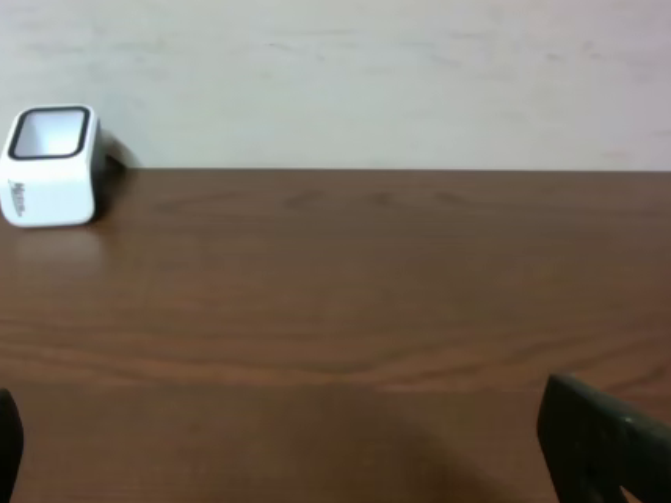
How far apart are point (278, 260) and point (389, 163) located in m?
0.23

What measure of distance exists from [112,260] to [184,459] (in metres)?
0.22

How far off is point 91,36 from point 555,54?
1.603ft

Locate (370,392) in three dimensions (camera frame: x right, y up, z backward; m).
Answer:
(0.021, -0.087, -0.320)

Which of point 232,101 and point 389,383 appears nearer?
point 389,383

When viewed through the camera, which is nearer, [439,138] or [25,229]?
[25,229]

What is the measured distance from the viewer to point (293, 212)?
1.686ft

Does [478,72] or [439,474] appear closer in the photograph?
[439,474]

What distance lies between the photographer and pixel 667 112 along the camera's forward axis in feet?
1.98

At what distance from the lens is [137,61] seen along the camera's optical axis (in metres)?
0.52

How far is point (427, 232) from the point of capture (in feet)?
1.62

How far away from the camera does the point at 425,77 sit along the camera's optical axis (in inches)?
22.07

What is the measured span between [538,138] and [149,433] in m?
0.52

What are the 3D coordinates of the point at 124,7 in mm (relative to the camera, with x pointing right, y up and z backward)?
(-216, 252, -494)

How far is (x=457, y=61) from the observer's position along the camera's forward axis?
0.56 metres

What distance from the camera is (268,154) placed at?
591mm

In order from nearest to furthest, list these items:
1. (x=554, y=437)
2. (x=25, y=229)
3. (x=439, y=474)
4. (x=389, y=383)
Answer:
(x=554, y=437) < (x=439, y=474) < (x=389, y=383) < (x=25, y=229)

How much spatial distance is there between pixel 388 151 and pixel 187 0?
0.27m

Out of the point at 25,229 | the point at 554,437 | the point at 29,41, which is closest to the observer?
the point at 554,437

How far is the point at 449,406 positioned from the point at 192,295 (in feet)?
0.66

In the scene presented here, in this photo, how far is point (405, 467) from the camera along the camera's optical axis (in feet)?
0.91

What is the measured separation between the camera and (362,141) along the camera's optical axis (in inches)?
23.32

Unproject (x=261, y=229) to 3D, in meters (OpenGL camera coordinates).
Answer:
(-0.072, 0.021, -0.480)
